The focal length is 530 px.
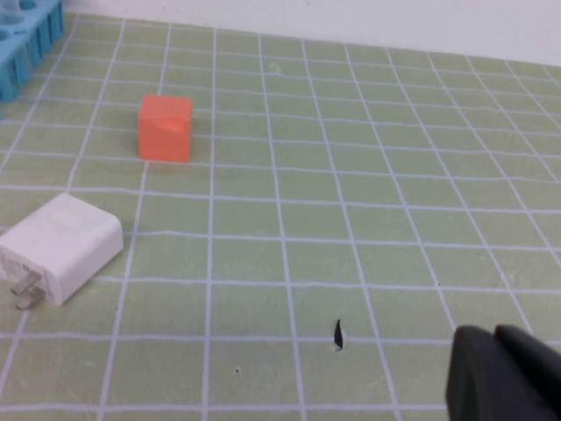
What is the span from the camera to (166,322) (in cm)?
29.5

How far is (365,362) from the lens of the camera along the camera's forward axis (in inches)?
11.59

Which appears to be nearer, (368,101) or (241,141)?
(241,141)

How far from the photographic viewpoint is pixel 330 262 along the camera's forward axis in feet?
1.148

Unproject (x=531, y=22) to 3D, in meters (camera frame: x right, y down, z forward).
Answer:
(0.301, -0.227, 0.623)

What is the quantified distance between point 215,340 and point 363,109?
0.307 meters

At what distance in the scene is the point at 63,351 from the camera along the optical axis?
273mm

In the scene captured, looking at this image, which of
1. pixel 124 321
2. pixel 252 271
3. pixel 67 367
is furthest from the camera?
pixel 252 271

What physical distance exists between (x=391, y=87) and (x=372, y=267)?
0.893ft

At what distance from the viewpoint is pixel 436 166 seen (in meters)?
0.457

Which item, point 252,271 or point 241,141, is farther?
point 241,141

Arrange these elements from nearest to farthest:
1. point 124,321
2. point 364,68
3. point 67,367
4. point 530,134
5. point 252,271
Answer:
point 67,367
point 124,321
point 252,271
point 530,134
point 364,68

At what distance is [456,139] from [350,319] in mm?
256

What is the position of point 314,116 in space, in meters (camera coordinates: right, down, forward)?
(0.038, -0.093, 0.491)

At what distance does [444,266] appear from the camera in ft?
1.193

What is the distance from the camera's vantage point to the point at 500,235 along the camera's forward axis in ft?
1.305

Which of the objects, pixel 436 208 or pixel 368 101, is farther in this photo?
pixel 368 101

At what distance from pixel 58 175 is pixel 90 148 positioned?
0.040 m

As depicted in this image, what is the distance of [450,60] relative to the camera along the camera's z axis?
62.9cm

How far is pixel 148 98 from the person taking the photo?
398mm

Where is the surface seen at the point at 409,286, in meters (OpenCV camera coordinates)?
(0.088, 0.045, 0.344)

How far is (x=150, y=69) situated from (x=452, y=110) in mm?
303

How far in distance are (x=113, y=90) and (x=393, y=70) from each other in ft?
0.988
